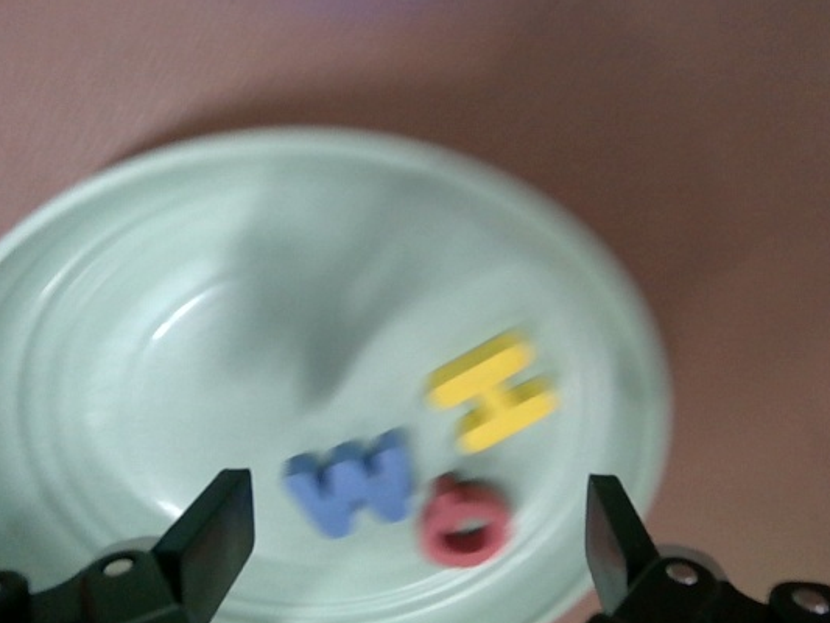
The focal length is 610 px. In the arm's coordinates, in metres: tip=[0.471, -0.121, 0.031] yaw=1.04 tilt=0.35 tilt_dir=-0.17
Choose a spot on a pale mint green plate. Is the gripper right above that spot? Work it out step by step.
Pale mint green plate: pixel (98, 368)
Spot straight below the gripper: (413, 430)
Offset right in the image ≈ -0.087 m
Offset up in the image ≈ 0.034 m
Image right, in the arm's axes = (cos(yaw), sin(yaw)) = (cos(1.04), sin(1.04)) = (0.506, 0.862)
Image up, in the arm's axes = (-sin(yaw), cos(yaw)) = (-0.862, 0.506)
Move = offset right × image right + offset up × image up = -0.087 × (0.506, 0.862) + 0.034 × (-0.862, 0.506) = (-0.073, -0.058) m
Target = tip + move = (0.471, -0.121) + (-0.073, -0.058) = (0.398, -0.179) m
Length of the move = √((-0.073)² + (-0.058)²) = 0.093 m
Lined up (within 0.02 m)? 0.093 ≥ 0.02, so no
